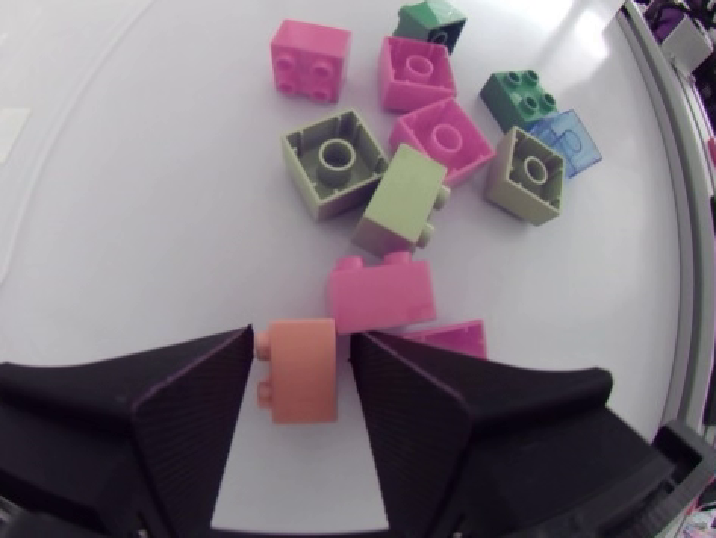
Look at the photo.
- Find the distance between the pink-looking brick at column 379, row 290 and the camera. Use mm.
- Around 104 mm.
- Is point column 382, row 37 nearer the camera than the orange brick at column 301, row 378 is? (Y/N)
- N
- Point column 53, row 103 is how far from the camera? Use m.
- Estimated at 0.123 m.
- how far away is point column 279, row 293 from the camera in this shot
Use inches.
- I'd estimate 5.0 in.
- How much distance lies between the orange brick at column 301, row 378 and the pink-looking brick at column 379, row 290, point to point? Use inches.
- Looks like 1.4 in.
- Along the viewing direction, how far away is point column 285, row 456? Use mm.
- The depth is 116 mm.
